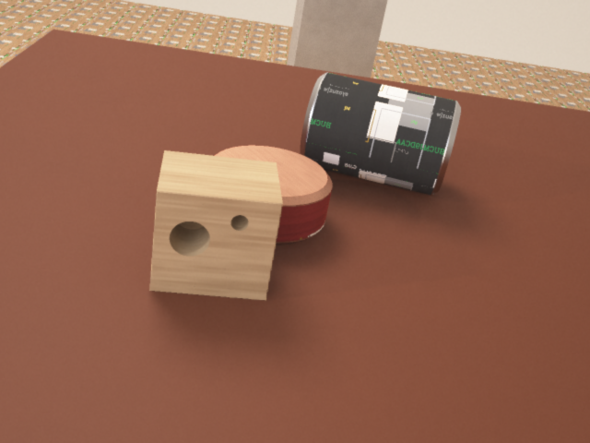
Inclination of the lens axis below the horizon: 28°
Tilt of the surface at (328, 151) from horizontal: 74°
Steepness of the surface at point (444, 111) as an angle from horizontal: 24°
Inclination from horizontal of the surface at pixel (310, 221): 90°
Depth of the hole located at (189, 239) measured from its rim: 0.029 meters
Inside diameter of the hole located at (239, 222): 0.009 meters
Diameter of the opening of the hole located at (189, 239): 0.021 meters
